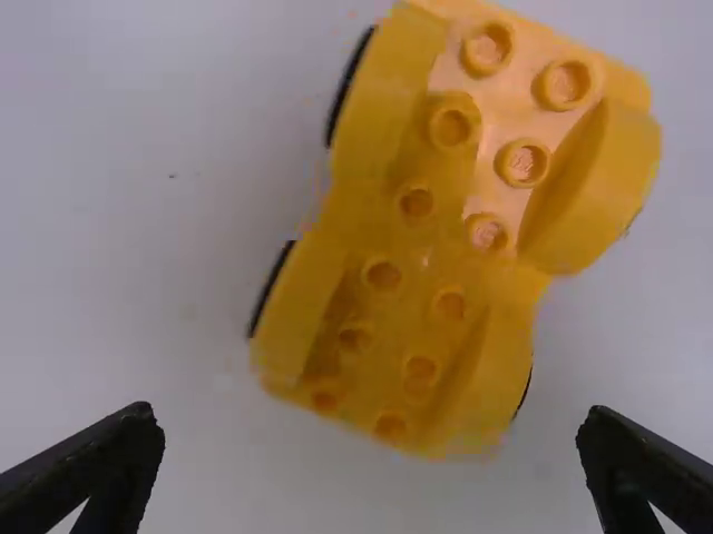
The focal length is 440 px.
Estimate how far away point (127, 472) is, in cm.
8.3
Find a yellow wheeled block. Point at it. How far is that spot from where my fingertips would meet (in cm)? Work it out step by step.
Where the fingertips would meet: at (368, 429), depth ~ 9.5 cm
Yellow wheeled block: at (496, 145), depth ~ 7.9 cm
Forward = object depth - fingertip depth = 7.9 - 9.5 = -1.6 cm
Right of the fingertips ~ 2.3 cm
Down from the fingertips ~ -5.7 cm
Straight-line distance = sqrt(forward**2 + right**2 + down**2) = sqrt((-1.6)**2 + 2.3**2 + (-5.7)**2) = 6.4 cm
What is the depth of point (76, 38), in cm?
10.0
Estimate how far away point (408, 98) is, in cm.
7.4
